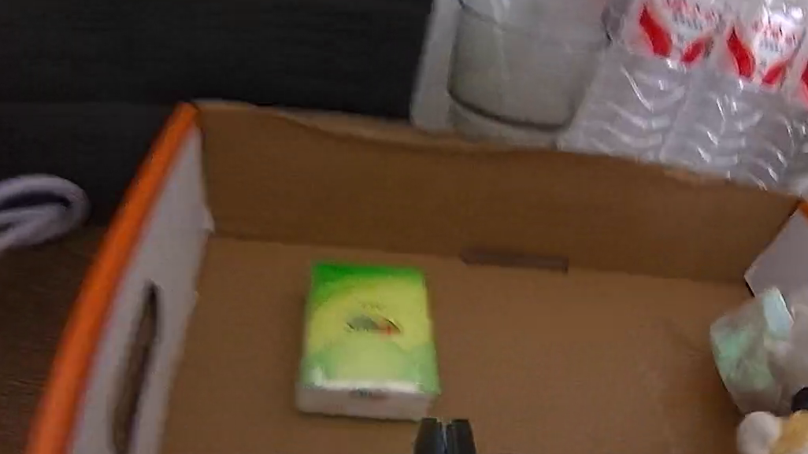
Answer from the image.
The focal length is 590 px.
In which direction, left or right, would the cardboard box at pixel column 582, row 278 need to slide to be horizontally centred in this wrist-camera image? Left.
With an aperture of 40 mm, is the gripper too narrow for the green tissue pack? Yes.
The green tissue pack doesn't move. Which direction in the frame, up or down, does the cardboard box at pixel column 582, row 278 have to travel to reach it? Down.
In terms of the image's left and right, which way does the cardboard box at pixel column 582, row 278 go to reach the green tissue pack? Left.
